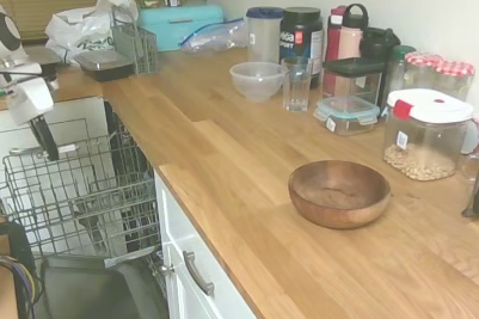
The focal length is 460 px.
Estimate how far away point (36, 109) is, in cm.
95.7
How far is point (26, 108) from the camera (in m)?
1.00
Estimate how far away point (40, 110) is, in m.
0.96
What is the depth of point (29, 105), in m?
0.98
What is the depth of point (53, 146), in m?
1.05
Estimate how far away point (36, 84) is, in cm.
95.7
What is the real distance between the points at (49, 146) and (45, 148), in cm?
1.1
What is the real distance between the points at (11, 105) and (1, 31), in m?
0.24
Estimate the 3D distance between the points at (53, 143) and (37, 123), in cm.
5.6
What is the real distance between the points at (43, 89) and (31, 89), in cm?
2.3
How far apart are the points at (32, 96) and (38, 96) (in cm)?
1.1
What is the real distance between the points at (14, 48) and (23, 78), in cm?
6.1
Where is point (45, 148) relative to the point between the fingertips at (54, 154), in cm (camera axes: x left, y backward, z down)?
1.3, 1.5, -1.3
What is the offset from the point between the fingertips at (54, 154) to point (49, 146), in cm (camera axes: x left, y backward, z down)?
0.4, 1.8, -1.8
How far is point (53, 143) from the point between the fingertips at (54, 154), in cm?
2.7
